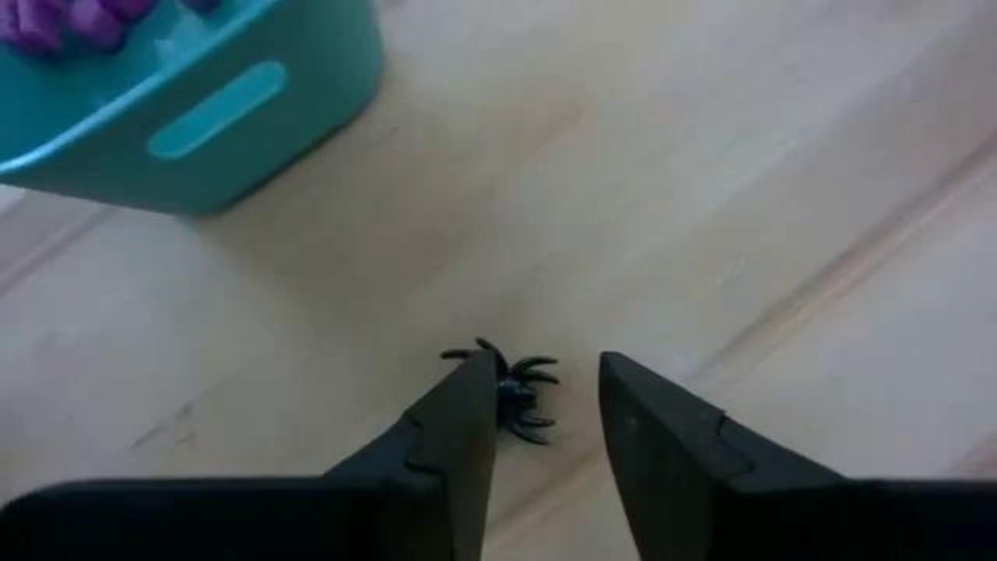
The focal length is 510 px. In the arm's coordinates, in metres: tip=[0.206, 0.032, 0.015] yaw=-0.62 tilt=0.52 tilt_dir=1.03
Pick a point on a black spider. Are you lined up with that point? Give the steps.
Black spider: pixel (517, 396)
Going straight down, the gripper lands at: (545, 372)
Offset right in the picture ≈ -0.008 m
Offset up in the picture ≈ -0.007 m
Picture right, in the arm's axes = (cos(yaw), sin(yaw)) = (cos(-0.62), sin(-0.62)) = (0.814, -0.581)
Picture up, in the arm's axes = (-sin(yaw), cos(yaw)) = (0.581, 0.814)
Move = offset right × picture right + offset up × picture up = -0.008 × (0.814, -0.581) + (-0.007) × (0.581, 0.814) = (-0.011, -0.001) m
Target = tip + move = (0.206, 0.032) + (-0.011, -0.001) = (0.195, 0.031) m
Length of the move = √((-0.011)² + (-0.001)²) = 0.011 m
Lined up (within 0.02 m)? 0.011 < 0.02, so yes
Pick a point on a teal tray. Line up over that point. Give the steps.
Teal tray: pixel (158, 127)
Going straight down, the gripper lands at: (545, 372)
Offset right in the picture ≈ -0.077 m
Offset up in the picture ≈ 0.048 m
Picture right, in the arm's axes = (cos(yaw), sin(yaw)) = (cos(-0.62), sin(-0.62)) = (0.814, -0.581)
Picture up, in the arm's axes = (-sin(yaw), cos(yaw)) = (0.581, 0.814)
Move = offset right × picture right + offset up × picture up = -0.077 × (0.814, -0.581) + 0.048 × (0.581, 0.814) = (-0.035, 0.084) m
Target = tip + move = (0.206, 0.032) + (-0.035, 0.084) = (0.171, 0.116) m
Length of the move = √((-0.035)² + 0.084²) = 0.091 m
Lined up already (within 0.02 m)? 0.091 ≥ 0.02, so no
